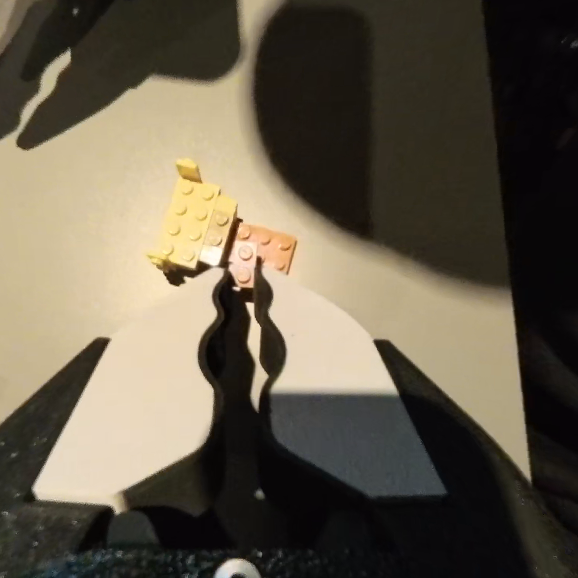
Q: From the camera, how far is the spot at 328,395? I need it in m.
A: ~0.08 m
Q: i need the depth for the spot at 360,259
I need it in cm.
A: ~16 cm
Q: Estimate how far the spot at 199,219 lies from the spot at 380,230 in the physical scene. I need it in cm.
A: ~7 cm
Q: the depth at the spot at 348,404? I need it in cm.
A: ~8 cm
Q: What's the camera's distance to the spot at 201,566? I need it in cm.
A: ~5 cm
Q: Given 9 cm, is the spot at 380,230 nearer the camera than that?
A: no
